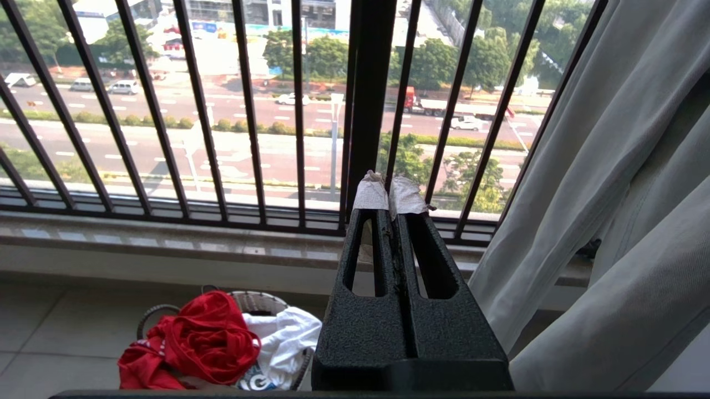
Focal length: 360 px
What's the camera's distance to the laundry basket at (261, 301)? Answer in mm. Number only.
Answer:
983
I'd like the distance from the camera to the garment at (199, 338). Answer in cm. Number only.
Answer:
84.3
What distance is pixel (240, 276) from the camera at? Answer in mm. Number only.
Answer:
1255
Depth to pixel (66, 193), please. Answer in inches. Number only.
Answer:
45.1
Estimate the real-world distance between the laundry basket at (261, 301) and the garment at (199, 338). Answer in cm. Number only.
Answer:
18.3
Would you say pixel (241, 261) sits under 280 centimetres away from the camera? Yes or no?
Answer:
yes
